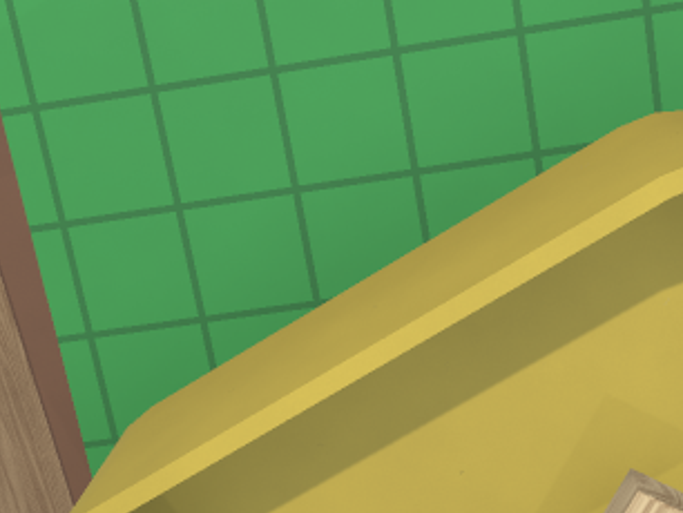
<question>How far away does the bin near (527, 447) sit from the point where this was shot? Tell me briefly.</question>
<answer>Around 31.0 centimeters.</answer>
<question>Camera-to-spot at pixel (222, 322) range? Tell me briefly.</question>
<answer>Looks like 31.2 centimeters.</answer>
<question>Judge whether the spot at pixel (264, 322) lies more than 60 centimeters away from the camera. True or false?</question>
<answer>False.</answer>
<question>So how far away from us is the spot at pixel (181, 420) in this picture? Tell me briefly.</question>
<answer>Approximately 28.6 centimeters.</answer>
<question>I want to know how far the spot at pixel (492, 157) is from the camera. Tell me briefly.</question>
<answer>Around 29.0 centimeters.</answer>
<question>Please report the distance between the lens and the spot at pixel (175, 99). Tell me briefly.</question>
<answer>Estimated at 29.5 centimeters.</answer>
<question>Please report the distance between the lens and the spot at pixel (132, 324). Tell me briefly.</question>
<answer>It's 31.5 centimeters away.</answer>
